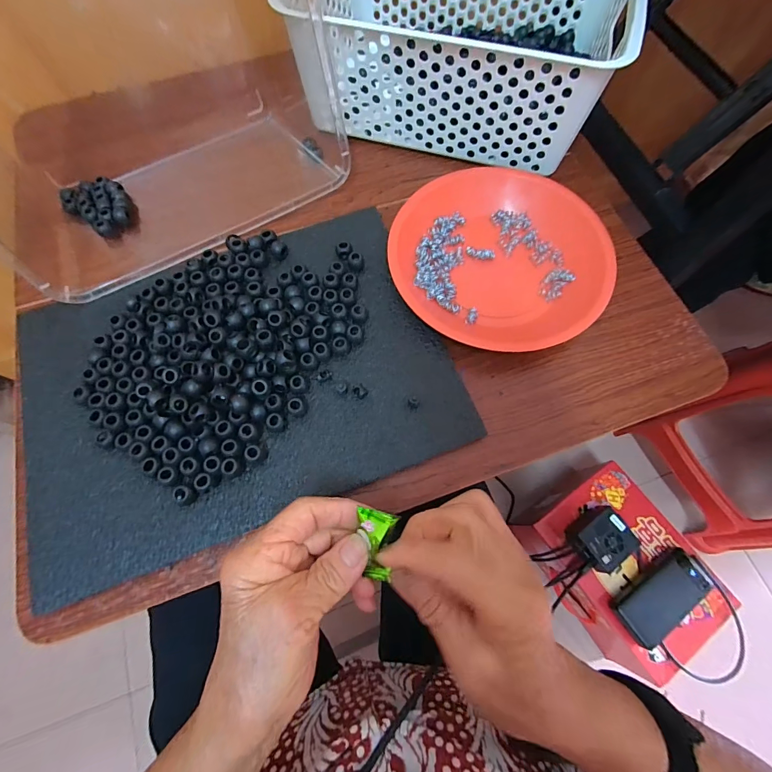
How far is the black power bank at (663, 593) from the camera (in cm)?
58.6
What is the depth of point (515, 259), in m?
0.333
